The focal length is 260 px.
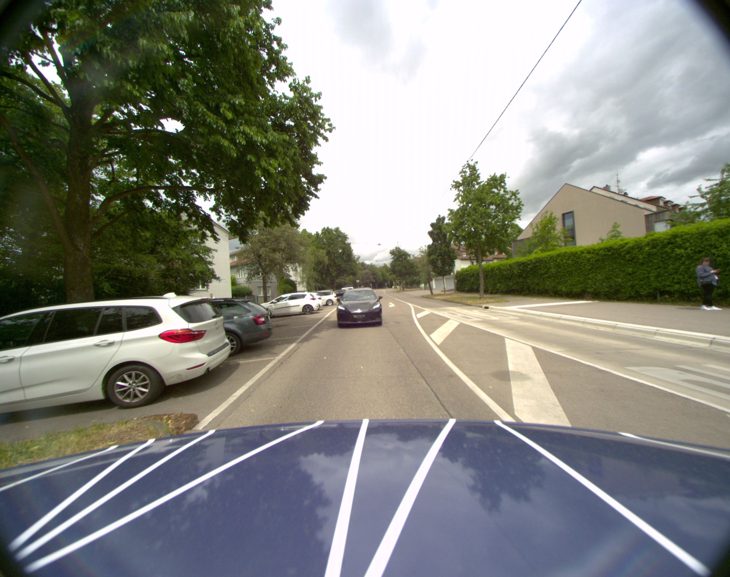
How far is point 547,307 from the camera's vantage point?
12.6 meters

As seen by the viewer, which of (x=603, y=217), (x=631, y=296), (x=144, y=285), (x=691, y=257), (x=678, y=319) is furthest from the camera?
(x=603, y=217)

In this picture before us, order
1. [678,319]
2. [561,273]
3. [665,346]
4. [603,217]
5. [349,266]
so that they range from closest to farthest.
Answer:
[665,346] → [678,319] → [561,273] → [603,217] → [349,266]

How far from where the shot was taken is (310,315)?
54.1 ft

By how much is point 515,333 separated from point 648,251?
814 cm

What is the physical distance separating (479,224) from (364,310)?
37.3 ft

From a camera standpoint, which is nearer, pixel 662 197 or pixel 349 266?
pixel 662 197

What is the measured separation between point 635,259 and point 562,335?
299 inches

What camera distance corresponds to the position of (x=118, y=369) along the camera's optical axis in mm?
3562

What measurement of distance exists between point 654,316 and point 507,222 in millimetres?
9439

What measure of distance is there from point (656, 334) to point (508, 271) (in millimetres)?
15753

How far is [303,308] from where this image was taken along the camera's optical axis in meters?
16.4

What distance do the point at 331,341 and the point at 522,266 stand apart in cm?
1744

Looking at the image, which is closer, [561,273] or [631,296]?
[631,296]

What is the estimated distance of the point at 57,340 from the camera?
12.0 ft

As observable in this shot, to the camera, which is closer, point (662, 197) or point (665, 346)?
point (665, 346)

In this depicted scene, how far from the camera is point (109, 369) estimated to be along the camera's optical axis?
354 centimetres

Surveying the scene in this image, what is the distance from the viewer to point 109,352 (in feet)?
11.8

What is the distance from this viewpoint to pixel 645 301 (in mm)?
11168

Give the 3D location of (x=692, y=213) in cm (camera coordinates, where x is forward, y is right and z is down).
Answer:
(1671, 2129, -504)

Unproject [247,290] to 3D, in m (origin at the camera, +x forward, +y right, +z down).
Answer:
(38.26, -17.82, -0.10)

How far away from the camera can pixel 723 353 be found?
200 inches

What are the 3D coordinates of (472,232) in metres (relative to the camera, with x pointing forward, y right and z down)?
(17.40, 7.19, -3.96)
